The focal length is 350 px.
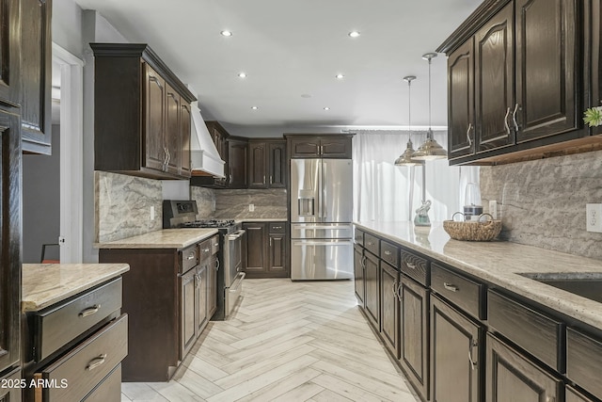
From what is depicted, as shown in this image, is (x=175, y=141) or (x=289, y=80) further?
(x=289, y=80)

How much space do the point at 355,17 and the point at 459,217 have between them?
4.28 meters

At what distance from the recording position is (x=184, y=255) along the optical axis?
248cm

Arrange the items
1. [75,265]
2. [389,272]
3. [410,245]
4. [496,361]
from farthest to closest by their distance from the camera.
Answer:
[389,272], [410,245], [75,265], [496,361]

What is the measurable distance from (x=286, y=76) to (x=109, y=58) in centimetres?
177

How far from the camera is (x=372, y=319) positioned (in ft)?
10.5

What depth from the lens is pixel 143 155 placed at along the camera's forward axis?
239 centimetres

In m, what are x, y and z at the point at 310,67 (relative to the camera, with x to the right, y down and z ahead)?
(0.10, -1.31, 3.43)

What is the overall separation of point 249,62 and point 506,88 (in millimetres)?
2308

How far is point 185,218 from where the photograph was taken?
12.8ft

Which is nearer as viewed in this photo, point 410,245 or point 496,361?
point 496,361

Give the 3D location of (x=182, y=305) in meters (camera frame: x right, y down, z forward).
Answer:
(-0.83, 0.73, 2.45)

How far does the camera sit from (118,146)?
2379mm

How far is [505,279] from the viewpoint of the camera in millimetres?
1164

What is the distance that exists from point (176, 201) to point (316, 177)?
90.4 inches

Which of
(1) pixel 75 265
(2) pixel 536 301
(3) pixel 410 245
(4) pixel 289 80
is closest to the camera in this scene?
(2) pixel 536 301

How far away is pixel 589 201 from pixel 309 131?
489 centimetres

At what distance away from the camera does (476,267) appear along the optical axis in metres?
1.35

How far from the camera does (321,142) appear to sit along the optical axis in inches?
216

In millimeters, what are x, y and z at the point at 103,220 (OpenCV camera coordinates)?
(-1366, 137, 2418)

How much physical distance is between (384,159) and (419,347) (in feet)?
14.8

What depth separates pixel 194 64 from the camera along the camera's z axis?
3.34 m

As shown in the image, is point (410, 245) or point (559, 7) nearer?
point (559, 7)
